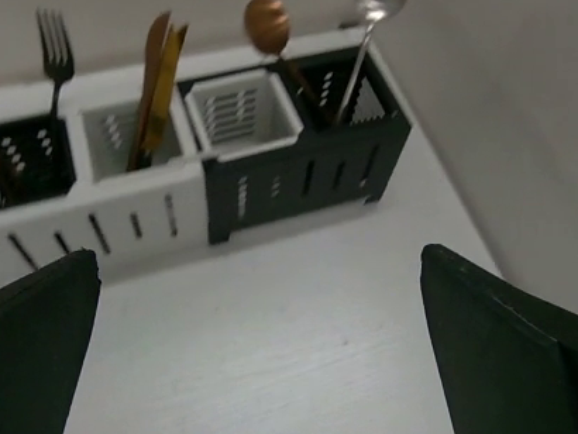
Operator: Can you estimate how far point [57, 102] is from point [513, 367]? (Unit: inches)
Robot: Approx. 17.4in.
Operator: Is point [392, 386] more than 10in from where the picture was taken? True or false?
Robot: True.
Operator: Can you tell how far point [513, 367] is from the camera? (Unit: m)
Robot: Approx. 0.092m.
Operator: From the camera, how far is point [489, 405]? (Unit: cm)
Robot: Approx. 10.4cm.
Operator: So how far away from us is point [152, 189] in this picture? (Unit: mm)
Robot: Approx. 438mm.
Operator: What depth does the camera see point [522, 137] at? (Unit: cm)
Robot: Approx. 50.4cm.
